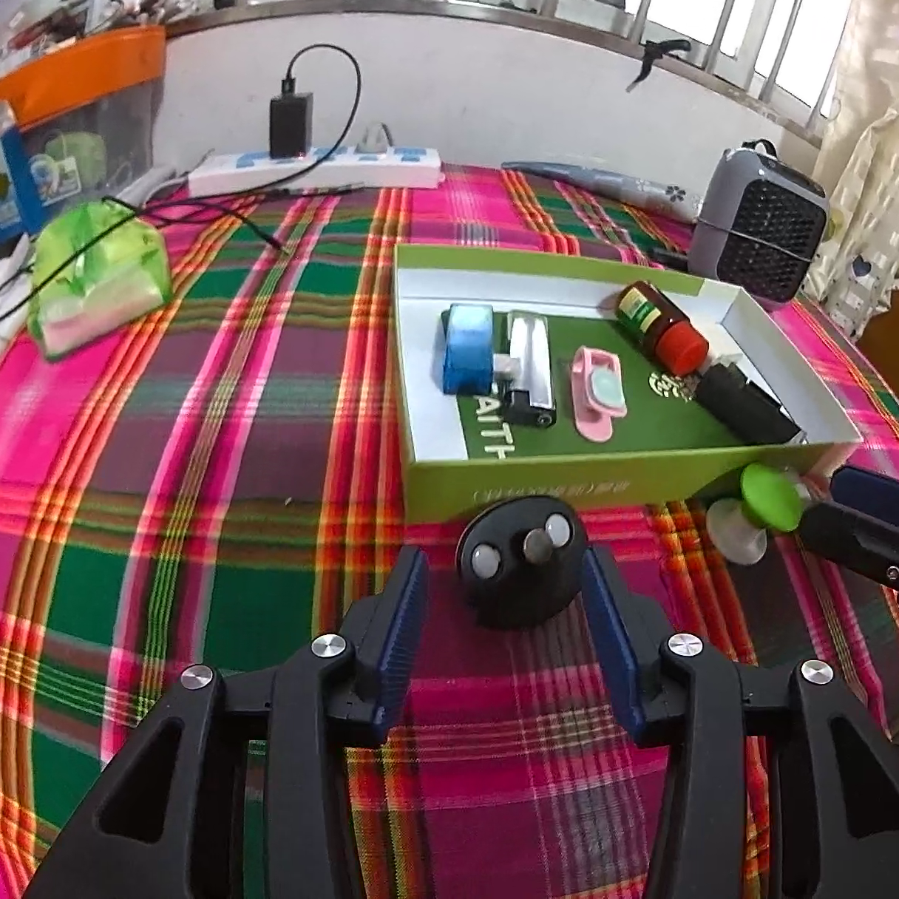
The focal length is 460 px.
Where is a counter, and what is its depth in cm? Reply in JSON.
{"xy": [207, 456], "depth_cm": 15.6}
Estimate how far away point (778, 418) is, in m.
0.206
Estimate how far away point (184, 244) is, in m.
0.259
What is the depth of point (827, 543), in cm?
11.9
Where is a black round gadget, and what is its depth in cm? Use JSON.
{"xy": [521, 567], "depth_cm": 13.4}
